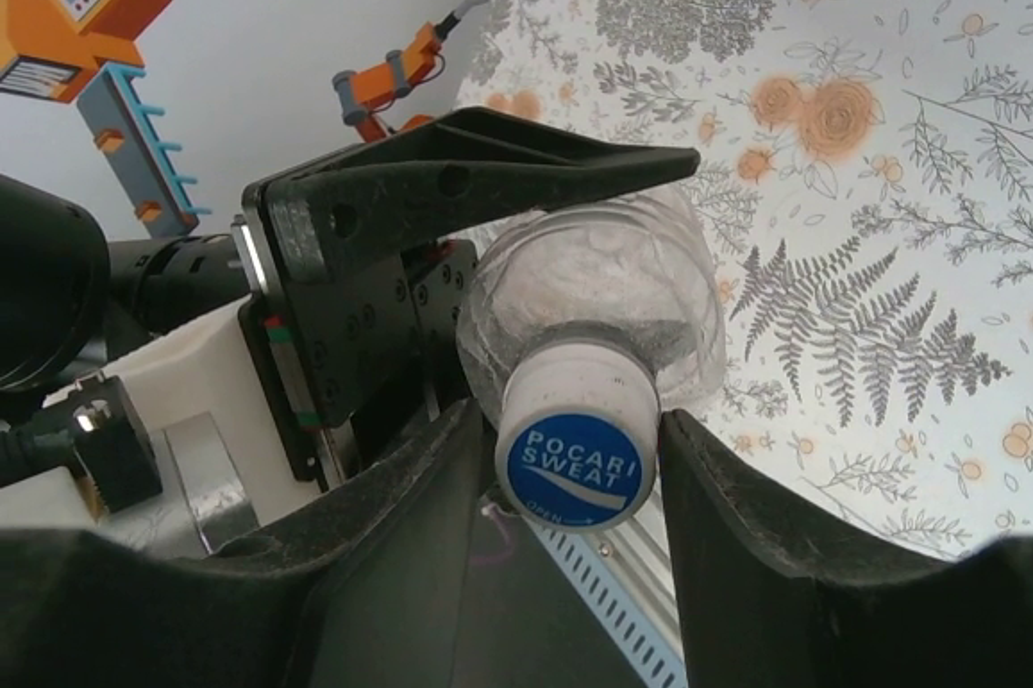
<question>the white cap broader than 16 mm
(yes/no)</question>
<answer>Yes</answer>
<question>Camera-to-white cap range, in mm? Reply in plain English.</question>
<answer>The scene depth at the white cap is 123 mm.</answer>
